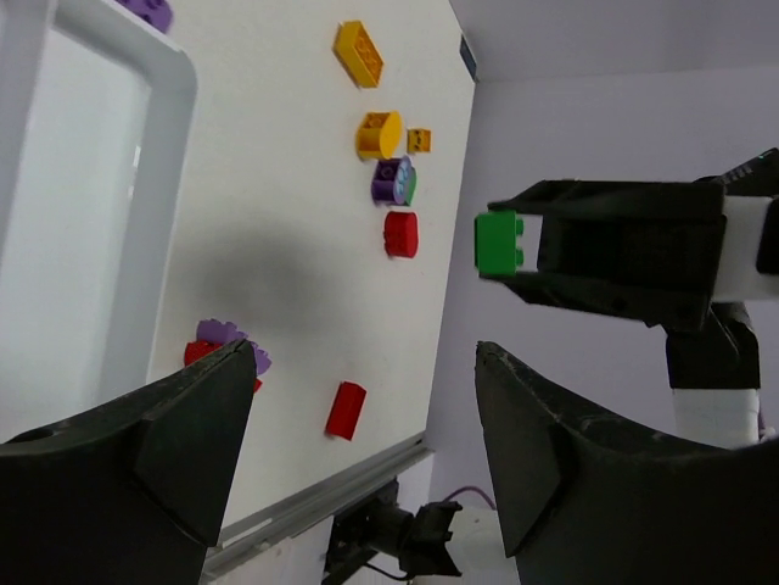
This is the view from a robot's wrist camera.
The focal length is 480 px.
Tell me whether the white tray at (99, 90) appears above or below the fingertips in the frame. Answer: The white tray at (99, 90) appears above the fingertips in the frame.
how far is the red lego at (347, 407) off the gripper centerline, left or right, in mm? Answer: Probably 35 mm to the left.
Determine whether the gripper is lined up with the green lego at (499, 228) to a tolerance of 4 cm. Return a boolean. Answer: False
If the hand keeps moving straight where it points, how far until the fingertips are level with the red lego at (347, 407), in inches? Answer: The red lego at (347, 407) is 7.0 in ahead.
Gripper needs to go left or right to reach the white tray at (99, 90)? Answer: Left, no doubt.
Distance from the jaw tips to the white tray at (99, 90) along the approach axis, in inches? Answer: That'd be 7.2 in.
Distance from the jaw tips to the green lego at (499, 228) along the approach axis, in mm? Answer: Looks like 108 mm.
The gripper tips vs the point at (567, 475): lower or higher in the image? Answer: The gripper tips are higher in the image.
